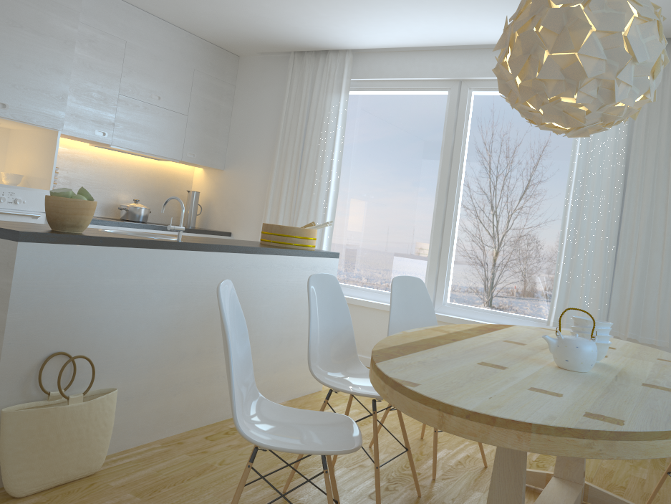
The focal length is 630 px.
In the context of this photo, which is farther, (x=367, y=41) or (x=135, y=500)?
(x=367, y=41)

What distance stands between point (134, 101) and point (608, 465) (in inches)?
169

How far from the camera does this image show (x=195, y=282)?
10.4ft

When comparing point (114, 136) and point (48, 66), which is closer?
point (48, 66)

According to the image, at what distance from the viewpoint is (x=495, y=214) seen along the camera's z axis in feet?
16.4

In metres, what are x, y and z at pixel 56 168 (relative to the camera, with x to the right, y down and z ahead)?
(-2.12, -0.63, 4.80)

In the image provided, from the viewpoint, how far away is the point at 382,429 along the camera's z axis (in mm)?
3740

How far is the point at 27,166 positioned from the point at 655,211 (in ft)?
14.6

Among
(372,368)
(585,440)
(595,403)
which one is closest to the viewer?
(585,440)

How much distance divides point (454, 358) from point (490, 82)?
3.46 meters

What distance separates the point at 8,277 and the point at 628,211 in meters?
3.83

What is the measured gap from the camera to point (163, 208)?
3.18 metres

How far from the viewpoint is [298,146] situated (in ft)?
18.9

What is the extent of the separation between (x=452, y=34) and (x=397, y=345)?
10.6 ft

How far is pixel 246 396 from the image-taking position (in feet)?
7.02

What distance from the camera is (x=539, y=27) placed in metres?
2.25

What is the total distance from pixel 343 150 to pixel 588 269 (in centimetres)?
235

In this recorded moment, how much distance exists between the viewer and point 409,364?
1947mm

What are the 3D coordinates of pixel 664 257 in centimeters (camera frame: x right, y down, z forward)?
(221, 4, 426)

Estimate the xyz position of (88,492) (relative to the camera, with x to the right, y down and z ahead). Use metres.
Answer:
(-0.93, 0.90, 2.48)

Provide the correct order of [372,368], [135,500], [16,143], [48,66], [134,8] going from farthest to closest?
[134,8], [16,143], [48,66], [135,500], [372,368]

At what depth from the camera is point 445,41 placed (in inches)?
195

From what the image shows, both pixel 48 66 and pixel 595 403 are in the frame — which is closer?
pixel 595 403
